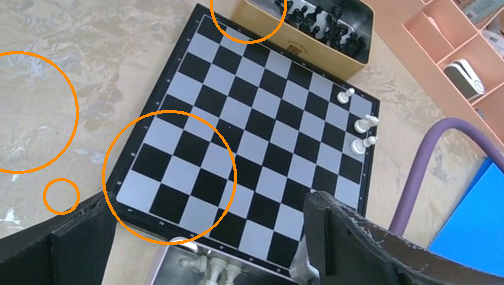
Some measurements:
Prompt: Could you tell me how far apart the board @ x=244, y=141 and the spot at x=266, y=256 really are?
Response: 12.4 centimeters.

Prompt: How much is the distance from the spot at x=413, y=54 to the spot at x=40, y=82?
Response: 51.9 centimeters.

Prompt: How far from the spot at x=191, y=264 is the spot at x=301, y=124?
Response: 20.9 centimeters.

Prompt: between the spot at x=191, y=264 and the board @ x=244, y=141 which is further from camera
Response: The board @ x=244, y=141.

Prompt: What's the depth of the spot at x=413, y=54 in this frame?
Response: 58.7 centimeters.

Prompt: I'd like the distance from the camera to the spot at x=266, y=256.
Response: 38.2 centimeters.

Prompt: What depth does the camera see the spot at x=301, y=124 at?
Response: 45.9 centimeters.

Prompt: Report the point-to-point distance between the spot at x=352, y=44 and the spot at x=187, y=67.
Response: 26.1 centimeters.

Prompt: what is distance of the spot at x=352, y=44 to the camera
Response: 55.1 centimeters.

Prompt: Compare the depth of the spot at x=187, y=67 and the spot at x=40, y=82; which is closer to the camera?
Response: The spot at x=40, y=82.

